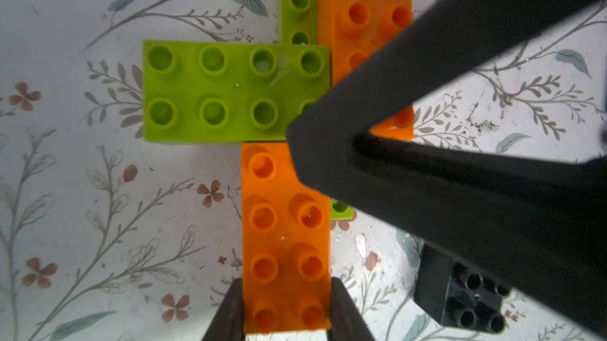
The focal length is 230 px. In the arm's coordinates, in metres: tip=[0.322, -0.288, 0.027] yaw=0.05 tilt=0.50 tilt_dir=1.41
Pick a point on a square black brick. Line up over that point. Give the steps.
Square black brick: pixel (463, 298)
Spot straight below the gripper: (290, 289)
Error right in the picture ≈ 0.083 m
Error up in the picture ≈ -0.009 m
Picture right, in the arm's axes = (cos(yaw), sin(yaw)) = (cos(0.05), sin(0.05)) = (0.999, 0.050)
Picture up, in the arm's axes = (-sin(yaw), cos(yaw)) = (-0.050, 0.999)
Move = error right × picture right + error up × picture up = 0.083 × (0.999, 0.050) + (-0.009) × (-0.050, 0.999) = (0.083, -0.005) m
New position = tip + move = (0.322, -0.288) + (0.083, -0.005) = (0.405, -0.293) m
Length of the move = √(0.083² + (-0.005)²) = 0.083 m
Lined up already (within 0.02 m)? 0.083 ≥ 0.02, so no
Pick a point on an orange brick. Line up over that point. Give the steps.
Orange brick: pixel (285, 234)
Spot straight below the gripper: (290, 289)
Error right in the picture ≈ -0.004 m
Error up in the picture ≈ 0.026 m
Picture right, in the arm's axes = (cos(yaw), sin(yaw)) = (cos(0.05), sin(0.05)) = (0.999, 0.050)
Picture up, in the arm's axes = (-sin(yaw), cos(yaw)) = (-0.050, 0.999)
Move = error right × picture right + error up × picture up = -0.004 × (0.999, 0.050) + 0.026 × (-0.050, 0.999) = (-0.005, 0.026) m
New position = tip + move = (0.322, -0.288) + (-0.005, 0.026) = (0.317, -0.262) m
Length of the move = √((-0.005)² + 0.026²) = 0.026 m
Lined up already (within 0.02 m)? 0.026 ≥ 0.02, so no
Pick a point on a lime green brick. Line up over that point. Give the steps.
Lime green brick: pixel (234, 92)
Spot straight below the gripper: (290, 289)
Error right in the picture ≈ -0.020 m
Error up in the picture ≈ 0.072 m
Picture right, in the arm's axes = (cos(yaw), sin(yaw)) = (cos(0.05), sin(0.05)) = (0.999, 0.050)
Picture up, in the arm's axes = (-sin(yaw), cos(yaw)) = (-0.050, 0.999)
Move = error right × picture right + error up × picture up = -0.020 × (0.999, 0.050) + 0.072 × (-0.050, 0.999) = (-0.024, 0.071) m
New position = tip + move = (0.322, -0.288) + (-0.024, 0.071) = (0.298, -0.217) m
Length of the move = √((-0.024)² + 0.071²) = 0.075 m
Lined up already (within 0.02 m)? 0.075 ≥ 0.02, so no
